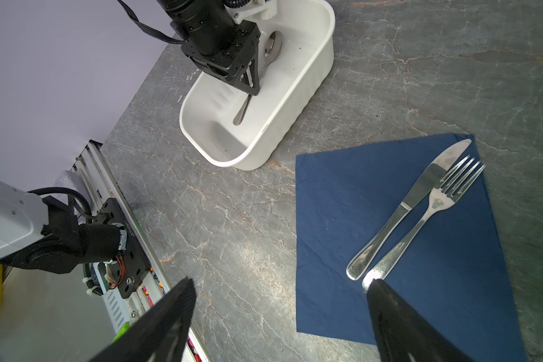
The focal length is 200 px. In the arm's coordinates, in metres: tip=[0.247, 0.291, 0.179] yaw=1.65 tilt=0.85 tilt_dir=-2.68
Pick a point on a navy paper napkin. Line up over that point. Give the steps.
Navy paper napkin: pixel (348, 219)
Going straight down, the gripper lands at: (333, 260)
Error right in the picture ≈ 0.021 m
Error up in the picture ≈ 0.042 m
Picture right, in the arm's axes = (cos(yaw), sin(yaw)) = (cos(1.65), sin(1.65)) = (-0.079, 0.997)
Picture up, in the arm's axes = (-sin(yaw), cos(yaw)) = (-0.997, -0.079)
Move = error right × picture right + error up × picture up = 0.021 × (-0.079, 0.997) + 0.042 × (-0.997, -0.079) = (-0.044, 0.018) m
Goal = tip + move = (0.247, 0.291) + (-0.044, 0.018) = (0.203, 0.309) m
Length of the move = √((-0.044)² + 0.018²) = 0.048 m
Lined up to begin with (within 0.02 m)? 0.048 ≥ 0.02, so no
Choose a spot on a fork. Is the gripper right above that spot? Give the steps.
Fork: pixel (433, 207)
Going straight down, the gripper lands at: (333, 260)
Error right in the picture ≈ 0.107 m
Error up in the picture ≈ 0.051 m
Picture right, in the arm's axes = (cos(yaw), sin(yaw)) = (cos(1.65), sin(1.65)) = (-0.079, 0.997)
Picture up, in the arm's axes = (-sin(yaw), cos(yaw)) = (-0.997, -0.079)
Move = error right × picture right + error up × picture up = 0.107 × (-0.079, 0.997) + 0.051 × (-0.997, -0.079) = (-0.059, 0.103) m
Goal = tip + move = (0.247, 0.291) + (-0.059, 0.103) = (0.188, 0.394) m
Length of the move = √((-0.059)² + 0.103²) = 0.119 m
Lined up (within 0.02 m)? 0.119 ≥ 0.02, so no
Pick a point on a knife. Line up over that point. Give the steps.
Knife: pixel (408, 207)
Going straight down, the gripper lands at: (333, 260)
Error right in the picture ≈ 0.085 m
Error up in the picture ≈ 0.052 m
Picture right, in the arm's axes = (cos(yaw), sin(yaw)) = (cos(1.65), sin(1.65)) = (-0.079, 0.997)
Picture up, in the arm's axes = (-sin(yaw), cos(yaw)) = (-0.997, -0.079)
Move = error right × picture right + error up × picture up = 0.085 × (-0.079, 0.997) + 0.052 × (-0.997, -0.079) = (-0.059, 0.081) m
Goal = tip + move = (0.247, 0.291) + (-0.059, 0.081) = (0.188, 0.372) m
Length of the move = √((-0.059)² + 0.081²) = 0.100 m
Lined up to begin with (within 0.02 m)? 0.100 ≥ 0.02, so no
